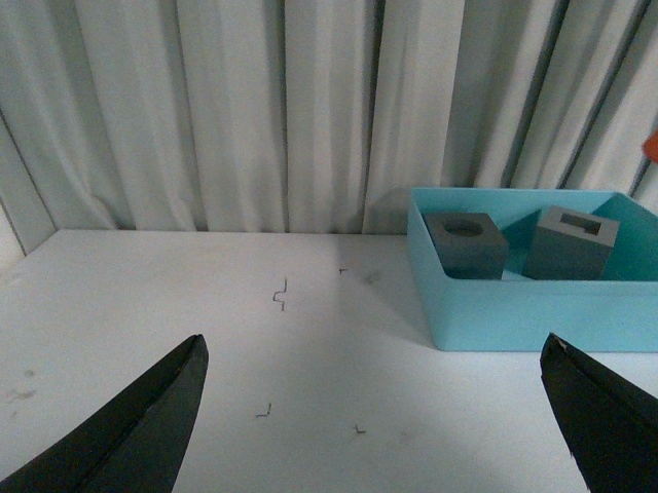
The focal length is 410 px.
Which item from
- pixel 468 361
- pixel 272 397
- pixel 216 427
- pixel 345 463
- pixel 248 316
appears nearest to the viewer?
pixel 345 463

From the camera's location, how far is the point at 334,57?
20.38 inches

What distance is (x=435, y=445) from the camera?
0.36 metres

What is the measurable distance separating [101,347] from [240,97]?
35.3cm

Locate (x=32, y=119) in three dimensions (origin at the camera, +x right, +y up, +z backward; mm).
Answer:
(-403, 181, -553)

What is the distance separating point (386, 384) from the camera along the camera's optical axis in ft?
1.37

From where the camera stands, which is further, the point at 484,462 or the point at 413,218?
the point at 413,218

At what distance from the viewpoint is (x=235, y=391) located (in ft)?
1.34

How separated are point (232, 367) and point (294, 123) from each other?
0.33 m

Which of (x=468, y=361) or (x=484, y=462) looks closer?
(x=484, y=462)

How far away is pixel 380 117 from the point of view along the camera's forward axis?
1.815 feet

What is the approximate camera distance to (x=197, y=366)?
0.310 ft

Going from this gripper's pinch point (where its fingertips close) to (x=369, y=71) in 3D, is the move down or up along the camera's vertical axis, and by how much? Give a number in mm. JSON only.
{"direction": "up", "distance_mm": 258}

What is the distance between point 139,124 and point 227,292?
26.1cm

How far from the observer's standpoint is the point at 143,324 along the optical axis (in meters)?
0.49

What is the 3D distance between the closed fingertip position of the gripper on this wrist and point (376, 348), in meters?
0.37

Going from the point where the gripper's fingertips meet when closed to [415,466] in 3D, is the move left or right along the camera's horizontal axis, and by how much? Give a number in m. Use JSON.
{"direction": "right", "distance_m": 0.065}

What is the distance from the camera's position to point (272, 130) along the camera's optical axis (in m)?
0.58

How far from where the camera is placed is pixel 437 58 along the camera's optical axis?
1.670ft

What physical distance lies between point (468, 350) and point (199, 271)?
0.37 m

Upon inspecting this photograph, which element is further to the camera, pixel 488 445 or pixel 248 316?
pixel 248 316

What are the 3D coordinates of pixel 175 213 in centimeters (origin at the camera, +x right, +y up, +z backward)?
(-24.4, 6.3, -65.1)

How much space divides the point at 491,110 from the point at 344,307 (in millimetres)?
342

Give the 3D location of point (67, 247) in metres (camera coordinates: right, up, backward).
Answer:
(-0.405, 0.009, -0.632)

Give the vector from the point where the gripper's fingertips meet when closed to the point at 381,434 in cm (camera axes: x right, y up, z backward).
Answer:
(3.9, -14.3, -26.7)

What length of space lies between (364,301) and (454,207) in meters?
0.20

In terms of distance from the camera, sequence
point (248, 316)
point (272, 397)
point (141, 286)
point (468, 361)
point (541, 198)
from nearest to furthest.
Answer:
point (272, 397) → point (468, 361) → point (248, 316) → point (141, 286) → point (541, 198)
